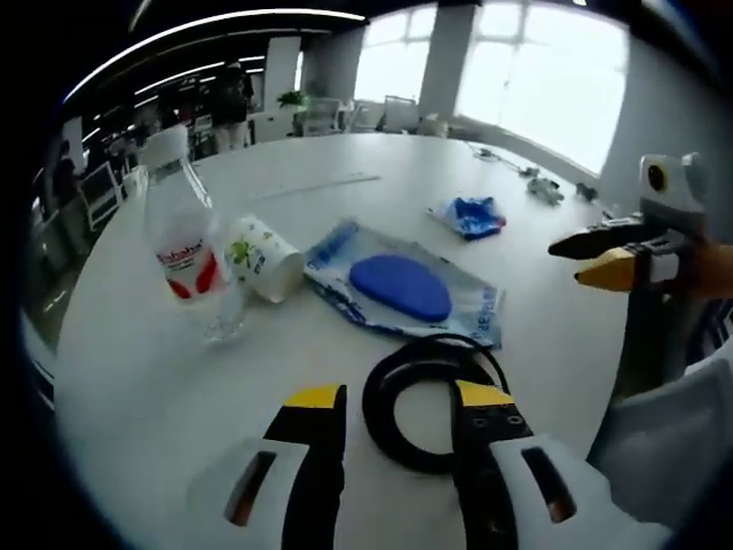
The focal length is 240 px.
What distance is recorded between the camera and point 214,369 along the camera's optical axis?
15.6cm

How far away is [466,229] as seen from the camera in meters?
0.360

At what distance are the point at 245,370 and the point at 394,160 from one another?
2.154ft

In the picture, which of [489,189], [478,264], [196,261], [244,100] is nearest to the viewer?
[196,261]

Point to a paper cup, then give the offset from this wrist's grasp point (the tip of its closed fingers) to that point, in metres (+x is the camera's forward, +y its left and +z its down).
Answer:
(263, 258), offset (0.064, 0.106, -0.071)

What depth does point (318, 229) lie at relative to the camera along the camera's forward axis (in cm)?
32.4

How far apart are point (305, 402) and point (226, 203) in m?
0.437

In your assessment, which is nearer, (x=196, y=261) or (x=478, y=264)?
(x=196, y=261)

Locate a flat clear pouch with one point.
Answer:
[403, 296]

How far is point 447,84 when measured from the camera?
209.1 centimetres

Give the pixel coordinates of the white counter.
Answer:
(138, 378)

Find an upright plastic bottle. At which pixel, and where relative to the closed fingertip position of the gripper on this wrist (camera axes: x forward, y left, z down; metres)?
(183,246), offset (-0.016, 0.125, -0.072)

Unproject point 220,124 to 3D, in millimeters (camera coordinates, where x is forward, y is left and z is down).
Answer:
(1572, 1685, -1568)

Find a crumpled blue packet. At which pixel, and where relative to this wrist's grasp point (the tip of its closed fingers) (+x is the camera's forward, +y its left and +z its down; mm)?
[470, 214], offset (273, -142, -168)

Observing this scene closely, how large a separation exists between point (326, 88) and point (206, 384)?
19.310 ft

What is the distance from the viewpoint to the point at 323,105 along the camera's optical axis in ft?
8.053

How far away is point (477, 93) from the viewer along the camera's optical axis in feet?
6.294

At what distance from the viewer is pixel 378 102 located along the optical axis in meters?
3.183

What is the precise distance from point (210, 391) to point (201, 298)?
77mm

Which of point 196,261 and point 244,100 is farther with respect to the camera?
point 244,100

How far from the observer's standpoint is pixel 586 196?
97.5cm

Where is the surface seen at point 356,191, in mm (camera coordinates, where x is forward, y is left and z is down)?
(437, 64, -172)
